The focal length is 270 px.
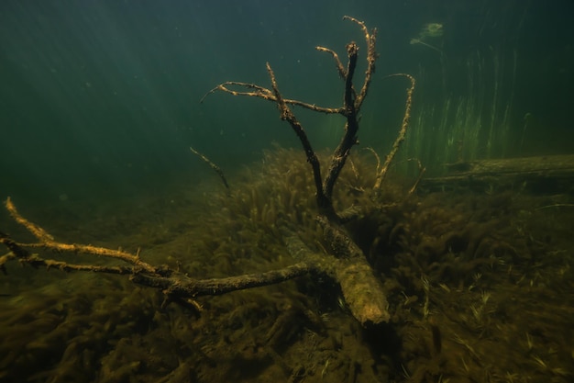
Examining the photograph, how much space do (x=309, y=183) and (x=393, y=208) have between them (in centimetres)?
190

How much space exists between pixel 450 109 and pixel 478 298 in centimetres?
4751

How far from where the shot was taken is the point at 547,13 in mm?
28609

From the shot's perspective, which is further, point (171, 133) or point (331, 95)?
point (331, 95)

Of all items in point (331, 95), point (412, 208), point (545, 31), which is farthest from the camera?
point (331, 95)

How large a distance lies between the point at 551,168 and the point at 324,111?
745 centimetres

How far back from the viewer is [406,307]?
3373 millimetres

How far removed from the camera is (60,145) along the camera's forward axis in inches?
1604

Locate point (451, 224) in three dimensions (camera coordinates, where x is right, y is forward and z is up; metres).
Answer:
(2.74, 4.42, -0.55)

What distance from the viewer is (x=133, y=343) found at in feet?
10.3

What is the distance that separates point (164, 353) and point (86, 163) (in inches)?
1106

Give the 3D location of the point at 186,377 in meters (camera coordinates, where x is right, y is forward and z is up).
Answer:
(-1.06, 2.80, -1.96)

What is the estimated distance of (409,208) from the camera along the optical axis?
4.88 meters

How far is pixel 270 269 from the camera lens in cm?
394

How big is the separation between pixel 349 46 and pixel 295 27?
1747 inches

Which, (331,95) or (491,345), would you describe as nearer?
(491,345)

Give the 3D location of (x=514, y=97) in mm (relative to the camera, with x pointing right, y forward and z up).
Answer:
(50316, 58531, 20653)

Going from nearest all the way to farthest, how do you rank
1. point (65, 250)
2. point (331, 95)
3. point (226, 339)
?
point (65, 250), point (226, 339), point (331, 95)

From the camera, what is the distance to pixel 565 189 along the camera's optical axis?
22.5 feet

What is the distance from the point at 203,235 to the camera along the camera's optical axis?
5309 millimetres

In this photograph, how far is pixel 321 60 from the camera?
5741 cm

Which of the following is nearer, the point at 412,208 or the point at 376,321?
the point at 376,321

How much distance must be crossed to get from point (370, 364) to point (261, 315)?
140 centimetres
